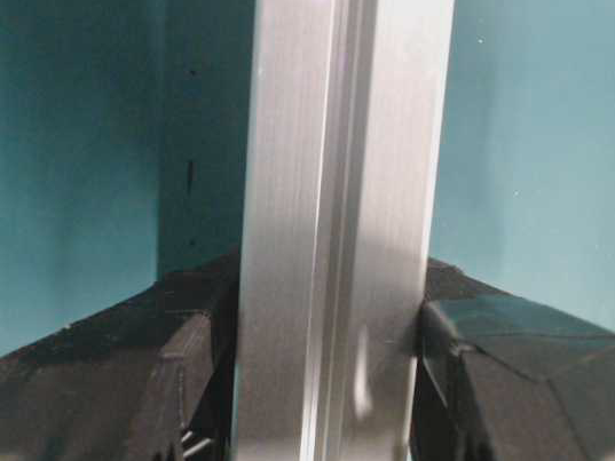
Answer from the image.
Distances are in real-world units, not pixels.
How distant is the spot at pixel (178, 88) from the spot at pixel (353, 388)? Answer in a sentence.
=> It comes to 6.9 centimetres.
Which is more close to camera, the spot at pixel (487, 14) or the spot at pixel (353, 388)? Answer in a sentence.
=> The spot at pixel (353, 388) sits closer.
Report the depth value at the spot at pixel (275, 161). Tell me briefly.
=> Looks like 10.8 centimetres.
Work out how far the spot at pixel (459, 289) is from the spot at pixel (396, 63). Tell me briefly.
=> Around 3.6 centimetres, point to point.
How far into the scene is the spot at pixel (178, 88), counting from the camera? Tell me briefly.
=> Around 14.4 centimetres.
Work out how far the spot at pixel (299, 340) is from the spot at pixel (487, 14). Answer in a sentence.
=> The distance is about 8.2 centimetres.
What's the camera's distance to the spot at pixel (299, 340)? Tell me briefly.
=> Roughly 11.2 centimetres.
